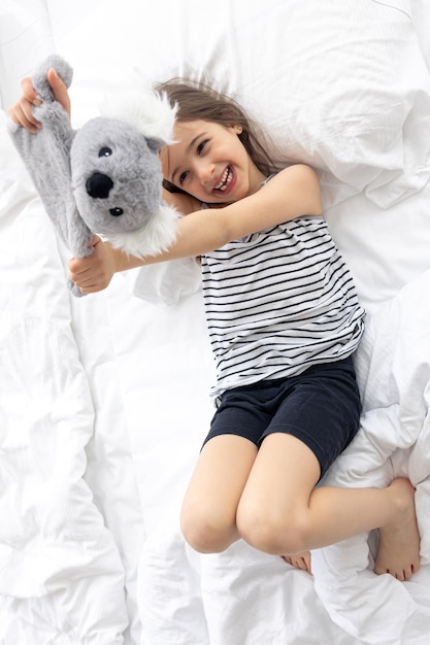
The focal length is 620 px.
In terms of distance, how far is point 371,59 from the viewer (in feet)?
3.54

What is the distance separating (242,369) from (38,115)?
1.78ft

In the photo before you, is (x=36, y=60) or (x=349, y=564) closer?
(x=349, y=564)

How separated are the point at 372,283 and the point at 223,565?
556mm

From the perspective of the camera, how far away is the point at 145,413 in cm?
120

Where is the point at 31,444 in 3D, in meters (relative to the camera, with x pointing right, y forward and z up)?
(-0.35, 1.17, -0.23)

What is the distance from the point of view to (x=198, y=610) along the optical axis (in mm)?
1049

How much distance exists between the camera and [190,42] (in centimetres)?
117

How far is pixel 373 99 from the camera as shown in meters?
1.07

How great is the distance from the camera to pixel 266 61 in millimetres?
1114

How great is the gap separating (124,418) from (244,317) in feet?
1.09

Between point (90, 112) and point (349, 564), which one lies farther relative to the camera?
point (90, 112)

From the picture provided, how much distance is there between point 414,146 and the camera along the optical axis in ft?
3.70

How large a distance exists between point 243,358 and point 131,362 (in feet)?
0.93

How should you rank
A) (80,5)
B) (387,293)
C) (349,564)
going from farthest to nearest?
(80,5) → (387,293) → (349,564)

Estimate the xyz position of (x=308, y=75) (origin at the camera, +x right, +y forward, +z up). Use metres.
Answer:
(0.16, 1.09, 0.43)

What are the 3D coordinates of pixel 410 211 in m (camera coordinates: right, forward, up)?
(0.36, 1.13, 0.20)

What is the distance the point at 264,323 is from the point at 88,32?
29.3 inches

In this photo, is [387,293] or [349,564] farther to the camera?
[387,293]

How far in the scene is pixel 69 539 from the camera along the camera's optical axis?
43.6 inches

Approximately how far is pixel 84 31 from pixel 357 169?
66 cm

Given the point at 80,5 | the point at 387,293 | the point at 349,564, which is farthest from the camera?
the point at 80,5

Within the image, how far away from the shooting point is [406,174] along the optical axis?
3.67 feet
